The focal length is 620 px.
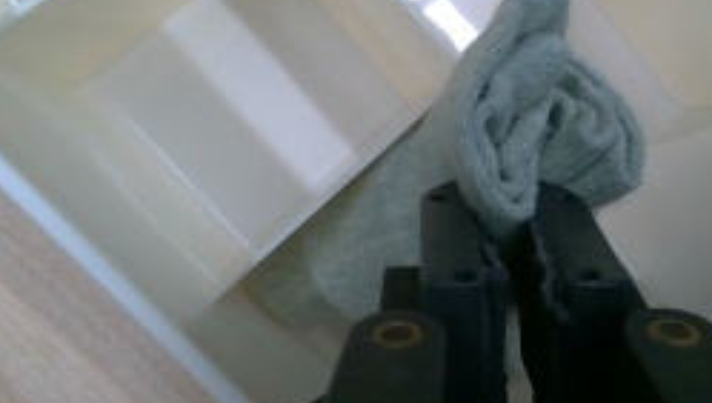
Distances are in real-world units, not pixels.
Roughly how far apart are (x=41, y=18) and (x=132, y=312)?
0.063m

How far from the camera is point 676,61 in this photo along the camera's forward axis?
0.535 feet

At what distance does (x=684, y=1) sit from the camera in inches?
5.70

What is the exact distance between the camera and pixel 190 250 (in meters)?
0.163

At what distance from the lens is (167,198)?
0.534ft

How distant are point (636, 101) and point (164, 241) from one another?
0.446ft

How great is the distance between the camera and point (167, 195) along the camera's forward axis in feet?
0.533

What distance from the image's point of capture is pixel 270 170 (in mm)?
164

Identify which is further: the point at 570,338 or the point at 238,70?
the point at 238,70

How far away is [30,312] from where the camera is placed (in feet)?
0.527

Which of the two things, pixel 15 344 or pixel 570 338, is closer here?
pixel 570 338

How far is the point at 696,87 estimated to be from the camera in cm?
16.3

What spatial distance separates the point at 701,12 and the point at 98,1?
0.137m

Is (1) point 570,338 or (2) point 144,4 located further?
(2) point 144,4

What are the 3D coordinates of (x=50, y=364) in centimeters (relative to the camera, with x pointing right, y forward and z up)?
(-7.2, 16.1, -3.9)

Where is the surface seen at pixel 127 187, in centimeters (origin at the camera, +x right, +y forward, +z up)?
(-5.5, 16.2, 0.4)

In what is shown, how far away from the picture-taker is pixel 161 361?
0.538 feet

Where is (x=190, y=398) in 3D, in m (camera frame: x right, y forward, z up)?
(-0.041, 0.165, -0.050)

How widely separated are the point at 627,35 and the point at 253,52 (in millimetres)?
106

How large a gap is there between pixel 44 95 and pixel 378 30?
7.5 centimetres

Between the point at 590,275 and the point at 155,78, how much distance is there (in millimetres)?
123
